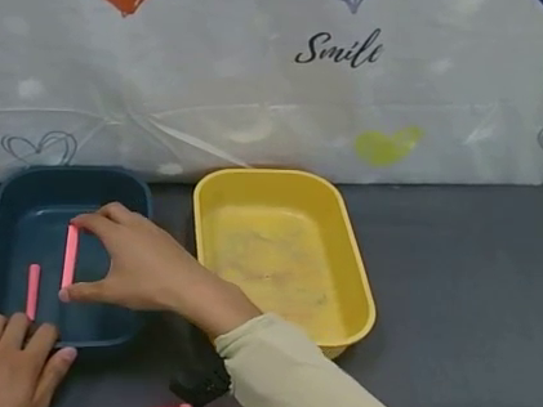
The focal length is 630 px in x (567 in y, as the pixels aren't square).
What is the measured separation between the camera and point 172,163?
711 mm

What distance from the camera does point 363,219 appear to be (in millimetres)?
798

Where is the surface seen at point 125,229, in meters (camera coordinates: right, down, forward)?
(-0.124, 0.024, 0.530)

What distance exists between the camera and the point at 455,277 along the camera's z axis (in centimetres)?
74.8

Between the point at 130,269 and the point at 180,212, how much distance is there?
220 mm

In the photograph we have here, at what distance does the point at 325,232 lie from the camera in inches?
28.67

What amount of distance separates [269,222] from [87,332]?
25.5 cm

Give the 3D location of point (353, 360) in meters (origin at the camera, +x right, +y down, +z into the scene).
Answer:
(0.079, 0.173, 0.651)

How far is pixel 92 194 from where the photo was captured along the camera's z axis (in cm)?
69.2

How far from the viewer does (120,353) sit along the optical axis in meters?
0.58

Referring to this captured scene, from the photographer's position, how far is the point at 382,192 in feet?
2.75

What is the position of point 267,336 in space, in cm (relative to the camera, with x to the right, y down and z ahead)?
(-0.4, 10.4, 45.4)

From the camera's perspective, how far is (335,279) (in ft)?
2.28

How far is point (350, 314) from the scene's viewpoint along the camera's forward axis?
65.3 cm
